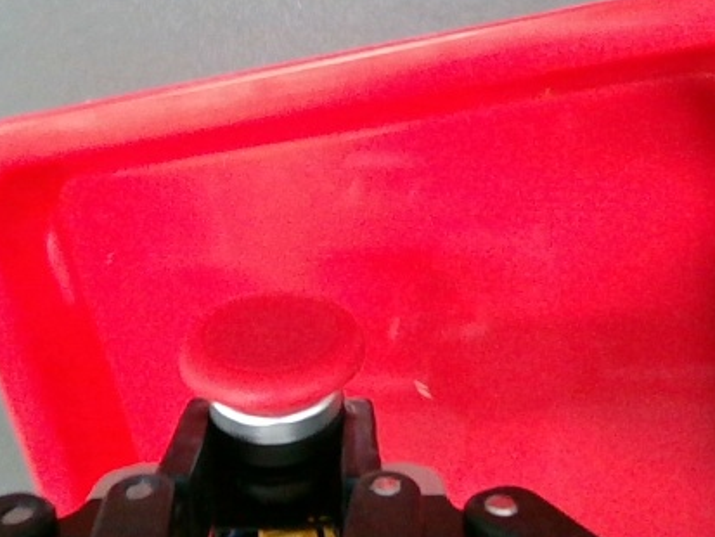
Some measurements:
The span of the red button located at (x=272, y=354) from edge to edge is 0.038 m.
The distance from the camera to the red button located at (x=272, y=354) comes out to 0.139 m.
